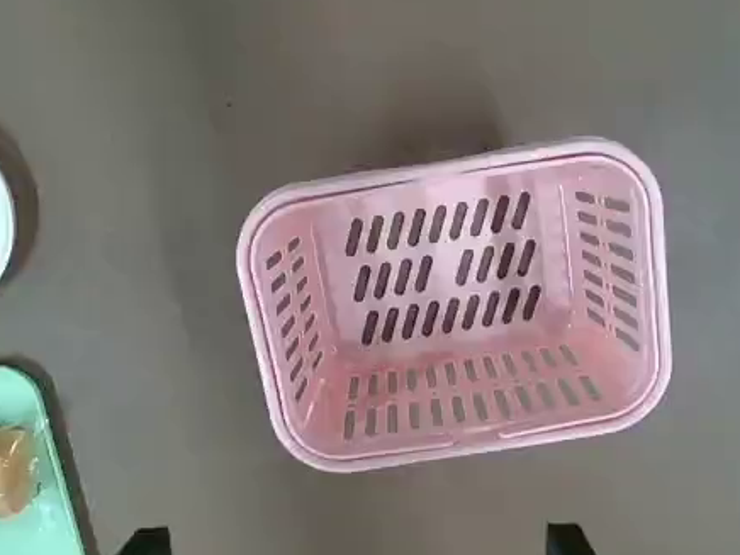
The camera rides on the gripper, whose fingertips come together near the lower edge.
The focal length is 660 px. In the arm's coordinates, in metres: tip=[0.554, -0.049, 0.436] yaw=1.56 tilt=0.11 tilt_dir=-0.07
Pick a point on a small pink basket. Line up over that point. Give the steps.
Small pink basket: at (464, 306)
Going straight down, the gripper lands at: (395, 251)
Error right in the image ≈ 0.061 m
Error up in the image ≈ -0.050 m
Image right, in the arm's axes = (cos(yaw), sin(yaw)) = (cos(1.56), sin(1.56)) = (0.011, 1.000)
Image up, in the arm's axes = (-sin(yaw), cos(yaw)) = (-1.000, 0.011)
Move = error right × image right + error up × image up = 0.061 × (0.011, 1.000) + (-0.050) × (-1.000, 0.011) = (0.051, 0.060) m
Goal = tip + move = (0.554, -0.049) + (0.051, 0.060) = (0.605, 0.011) m
Length of the move = √(0.051² + 0.060²) = 0.079 m
Lined up to begin with (within 0.02 m)? 0.079 ≥ 0.02, so no
